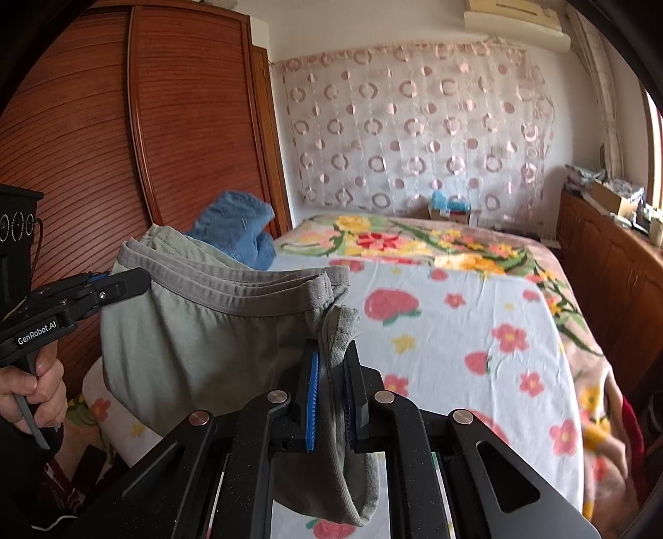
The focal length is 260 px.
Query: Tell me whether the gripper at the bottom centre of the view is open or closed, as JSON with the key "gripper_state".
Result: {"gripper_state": "closed"}
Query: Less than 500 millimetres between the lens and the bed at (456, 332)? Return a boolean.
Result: true
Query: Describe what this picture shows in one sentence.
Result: In a bedroom, black grippers hold up a grey-green garment with an elastic waistband in front of a bed with a strawberry-and-flower sheet, with a wooden wardrobe on the left and wooden cabinets on the right.
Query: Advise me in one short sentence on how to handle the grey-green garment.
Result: Hold it by the waistband at two spread points and lower it flat onto the bed before folding.
